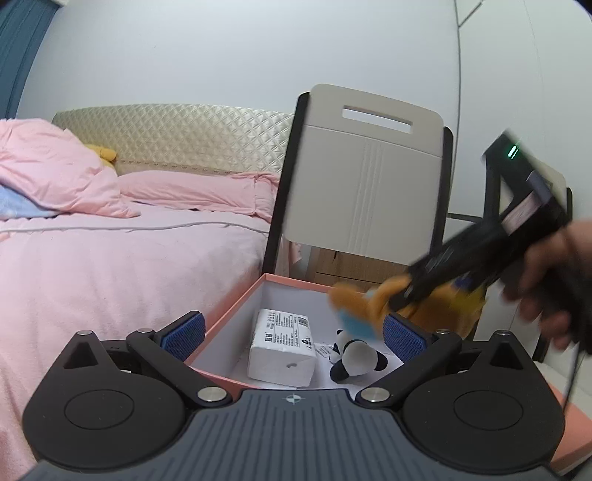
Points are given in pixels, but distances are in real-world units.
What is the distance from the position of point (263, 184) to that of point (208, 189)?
0.801 feet

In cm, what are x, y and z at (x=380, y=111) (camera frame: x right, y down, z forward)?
(17.9, -28.4, 50.6)

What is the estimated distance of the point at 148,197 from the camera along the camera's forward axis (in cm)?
87.2

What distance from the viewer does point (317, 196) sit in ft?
1.710

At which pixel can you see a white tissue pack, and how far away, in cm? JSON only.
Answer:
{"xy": [283, 348], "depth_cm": 34.8}

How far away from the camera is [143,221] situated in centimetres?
48.1

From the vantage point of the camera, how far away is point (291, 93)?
1.286m

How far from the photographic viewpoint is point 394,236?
1.687ft

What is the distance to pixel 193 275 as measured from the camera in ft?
0.977

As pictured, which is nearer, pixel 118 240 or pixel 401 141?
pixel 118 240

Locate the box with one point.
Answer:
(237,300)

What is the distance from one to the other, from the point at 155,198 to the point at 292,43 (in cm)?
114.1

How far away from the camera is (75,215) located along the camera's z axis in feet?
1.402

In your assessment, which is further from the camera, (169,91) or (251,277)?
(169,91)

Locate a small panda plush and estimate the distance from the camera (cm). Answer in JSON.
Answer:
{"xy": [355, 361], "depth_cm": 37.9}

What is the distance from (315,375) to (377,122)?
1.605ft

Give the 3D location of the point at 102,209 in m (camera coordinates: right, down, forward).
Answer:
(-0.426, -0.087, 0.506)

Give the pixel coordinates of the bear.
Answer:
[374, 303]

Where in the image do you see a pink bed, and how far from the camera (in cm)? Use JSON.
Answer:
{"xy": [111, 259], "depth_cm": 23.1}

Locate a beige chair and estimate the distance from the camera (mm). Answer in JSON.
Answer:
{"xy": [366, 185], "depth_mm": 513}

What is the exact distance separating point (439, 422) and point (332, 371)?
0.379 m

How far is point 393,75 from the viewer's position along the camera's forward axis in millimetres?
1242

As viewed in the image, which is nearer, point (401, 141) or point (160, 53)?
point (401, 141)
